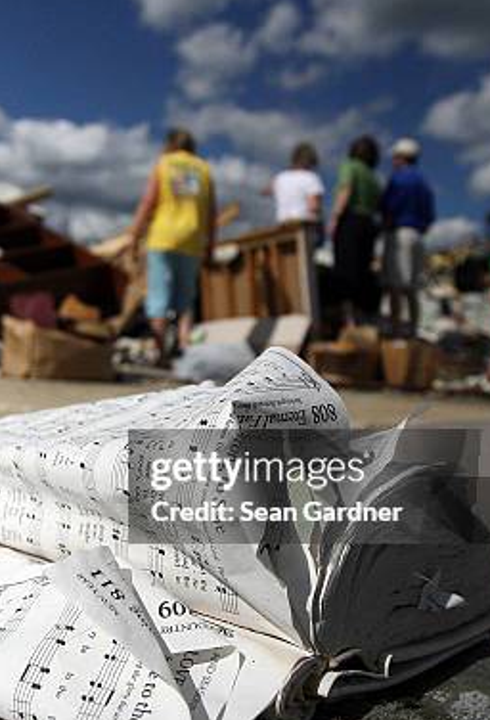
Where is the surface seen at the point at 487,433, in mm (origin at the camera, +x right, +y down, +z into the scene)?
(414, 124, 1423)

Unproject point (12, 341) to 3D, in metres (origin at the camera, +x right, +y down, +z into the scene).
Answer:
(-1.55, -0.12, 5.34)

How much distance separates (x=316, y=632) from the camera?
0.99 m

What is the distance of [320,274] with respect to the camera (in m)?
7.12

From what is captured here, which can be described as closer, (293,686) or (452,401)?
(293,686)

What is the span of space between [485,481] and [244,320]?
476cm

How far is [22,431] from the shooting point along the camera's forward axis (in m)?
1.39

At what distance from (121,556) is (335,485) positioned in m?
0.31

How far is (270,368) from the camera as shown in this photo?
1.18 m

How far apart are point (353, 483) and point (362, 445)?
0.35ft

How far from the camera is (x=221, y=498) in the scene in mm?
1000

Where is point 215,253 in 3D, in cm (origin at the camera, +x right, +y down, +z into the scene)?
(-26, -94, 709)

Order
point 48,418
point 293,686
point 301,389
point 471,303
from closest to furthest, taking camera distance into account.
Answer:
point 293,686
point 301,389
point 48,418
point 471,303

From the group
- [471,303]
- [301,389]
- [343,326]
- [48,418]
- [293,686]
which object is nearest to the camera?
[293,686]

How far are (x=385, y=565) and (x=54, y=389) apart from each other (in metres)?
4.01

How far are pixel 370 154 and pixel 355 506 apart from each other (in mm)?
5678

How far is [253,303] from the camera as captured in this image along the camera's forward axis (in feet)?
22.2

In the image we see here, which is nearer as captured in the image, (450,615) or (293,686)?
(293,686)

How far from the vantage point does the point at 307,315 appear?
6.31 metres

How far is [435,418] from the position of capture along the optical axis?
418 cm

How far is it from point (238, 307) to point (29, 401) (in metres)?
2.99

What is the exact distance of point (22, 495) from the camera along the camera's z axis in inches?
50.4

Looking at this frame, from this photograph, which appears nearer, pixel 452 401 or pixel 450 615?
pixel 450 615
